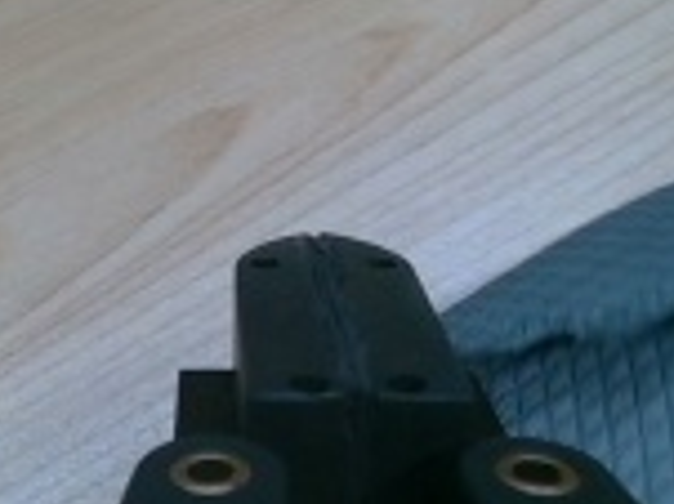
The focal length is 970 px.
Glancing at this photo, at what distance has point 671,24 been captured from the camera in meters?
0.189

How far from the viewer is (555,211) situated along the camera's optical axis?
0.548ft

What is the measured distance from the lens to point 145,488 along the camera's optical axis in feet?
0.235

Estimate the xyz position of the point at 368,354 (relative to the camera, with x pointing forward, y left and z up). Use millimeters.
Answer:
(93, -3, -10)

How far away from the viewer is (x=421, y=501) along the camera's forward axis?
0.084 metres

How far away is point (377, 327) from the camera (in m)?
0.098

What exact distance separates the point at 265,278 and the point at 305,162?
0.057 meters

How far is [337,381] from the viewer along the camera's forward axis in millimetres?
87

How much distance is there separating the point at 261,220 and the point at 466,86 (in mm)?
46

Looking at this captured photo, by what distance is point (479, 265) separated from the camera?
0.529 feet

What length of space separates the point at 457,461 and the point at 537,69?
0.119 meters

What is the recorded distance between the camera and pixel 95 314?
15.4cm

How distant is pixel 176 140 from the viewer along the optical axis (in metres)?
0.172

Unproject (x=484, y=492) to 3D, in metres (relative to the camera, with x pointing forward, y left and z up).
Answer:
(0.073, -0.011, -0.018)

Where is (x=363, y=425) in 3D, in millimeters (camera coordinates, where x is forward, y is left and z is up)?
(85, -2, -15)

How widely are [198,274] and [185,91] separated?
0.039 m

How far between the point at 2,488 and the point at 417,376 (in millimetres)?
79

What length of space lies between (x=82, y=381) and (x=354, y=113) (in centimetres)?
6.8
